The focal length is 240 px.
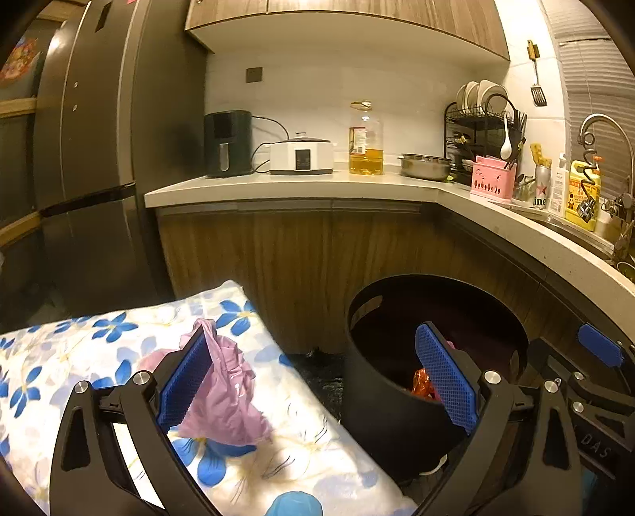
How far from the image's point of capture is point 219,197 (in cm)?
69.2

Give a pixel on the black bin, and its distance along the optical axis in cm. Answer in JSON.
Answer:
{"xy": [380, 397], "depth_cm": 18.1}

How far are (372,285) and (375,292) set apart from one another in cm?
1.4

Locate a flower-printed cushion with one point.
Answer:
[79,349]

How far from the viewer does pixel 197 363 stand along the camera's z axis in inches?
3.47

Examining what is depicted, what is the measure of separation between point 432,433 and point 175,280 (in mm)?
928

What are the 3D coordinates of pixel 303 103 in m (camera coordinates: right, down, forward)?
(-0.062, -0.787, 1.054)

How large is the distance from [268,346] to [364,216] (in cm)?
54.0

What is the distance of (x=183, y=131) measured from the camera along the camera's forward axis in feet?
2.85

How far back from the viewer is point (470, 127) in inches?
39.53

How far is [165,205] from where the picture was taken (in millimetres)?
706

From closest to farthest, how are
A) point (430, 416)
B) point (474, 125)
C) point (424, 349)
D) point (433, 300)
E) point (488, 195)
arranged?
point (424, 349) < point (430, 416) < point (433, 300) < point (488, 195) < point (474, 125)

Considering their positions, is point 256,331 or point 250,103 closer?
point 256,331

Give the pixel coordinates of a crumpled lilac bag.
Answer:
[222,393]

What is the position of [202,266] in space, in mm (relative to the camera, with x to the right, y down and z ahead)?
(-401, 22, 803)

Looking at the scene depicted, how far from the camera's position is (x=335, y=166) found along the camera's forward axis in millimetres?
1141

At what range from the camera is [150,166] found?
68.0cm

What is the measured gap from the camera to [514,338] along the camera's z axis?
0.22m

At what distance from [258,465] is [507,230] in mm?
542

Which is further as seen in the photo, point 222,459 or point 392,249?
point 392,249
